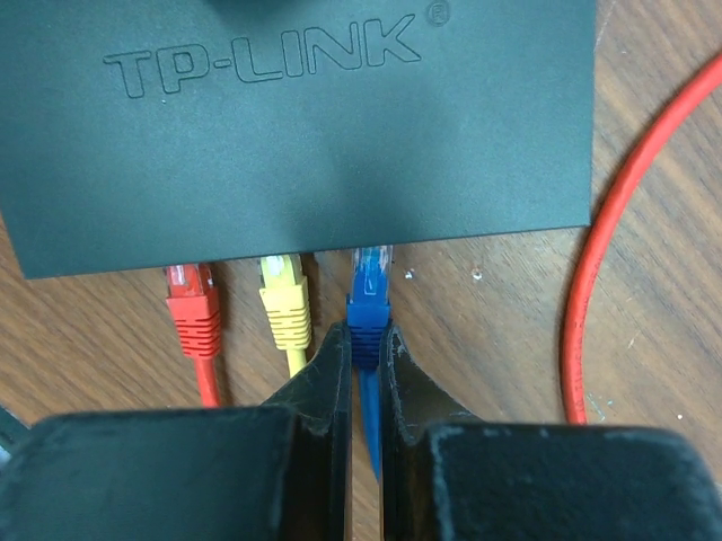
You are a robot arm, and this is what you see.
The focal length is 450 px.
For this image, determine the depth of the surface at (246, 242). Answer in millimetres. 120 mm
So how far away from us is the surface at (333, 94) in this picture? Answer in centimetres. 10.8 cm
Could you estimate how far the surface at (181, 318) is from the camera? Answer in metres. 0.138 m
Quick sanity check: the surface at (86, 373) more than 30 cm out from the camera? No
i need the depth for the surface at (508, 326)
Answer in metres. 0.149 m
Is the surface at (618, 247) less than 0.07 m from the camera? No
